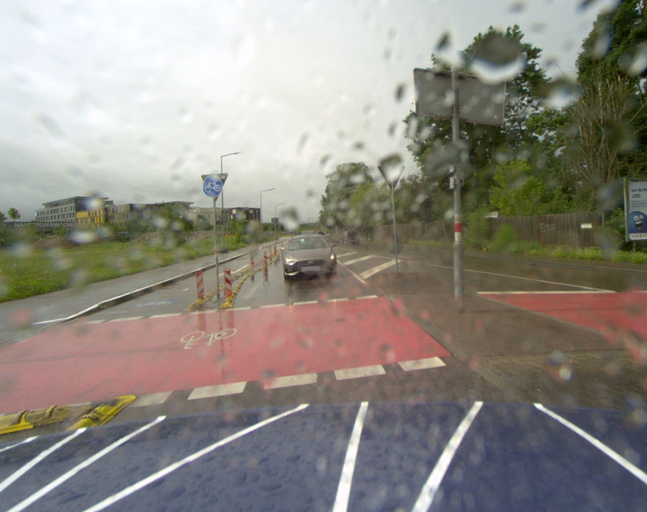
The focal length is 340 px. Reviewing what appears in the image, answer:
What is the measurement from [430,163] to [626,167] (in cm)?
2072

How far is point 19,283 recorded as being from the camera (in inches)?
523

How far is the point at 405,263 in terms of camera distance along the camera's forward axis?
1571cm

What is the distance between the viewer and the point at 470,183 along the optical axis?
115 feet

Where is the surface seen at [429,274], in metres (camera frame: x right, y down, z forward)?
(3.83, 0.66, 11.72)

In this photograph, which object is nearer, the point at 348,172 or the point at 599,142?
the point at 599,142

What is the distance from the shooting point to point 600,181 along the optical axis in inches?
536

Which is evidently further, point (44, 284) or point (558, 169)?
point (558, 169)

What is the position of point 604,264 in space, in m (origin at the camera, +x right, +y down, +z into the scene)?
(11.10, 0.35, 12.06)

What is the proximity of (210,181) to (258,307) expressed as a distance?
3700mm

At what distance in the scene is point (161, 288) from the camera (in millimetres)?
12344

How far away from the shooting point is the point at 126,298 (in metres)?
10.3

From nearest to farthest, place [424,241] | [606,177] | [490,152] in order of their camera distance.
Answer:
[606,177]
[424,241]
[490,152]

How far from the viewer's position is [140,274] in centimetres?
1581

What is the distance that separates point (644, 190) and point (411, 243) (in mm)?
21033

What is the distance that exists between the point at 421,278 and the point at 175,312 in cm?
644

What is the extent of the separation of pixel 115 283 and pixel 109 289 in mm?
1406

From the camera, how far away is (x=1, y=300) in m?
10.2

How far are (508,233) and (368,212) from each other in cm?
2872

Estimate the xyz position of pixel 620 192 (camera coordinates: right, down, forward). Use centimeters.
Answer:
(1305, -277, 1313)

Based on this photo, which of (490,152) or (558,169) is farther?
(490,152)

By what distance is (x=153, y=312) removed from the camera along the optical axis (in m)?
8.65

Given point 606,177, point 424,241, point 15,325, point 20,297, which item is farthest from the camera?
point 424,241
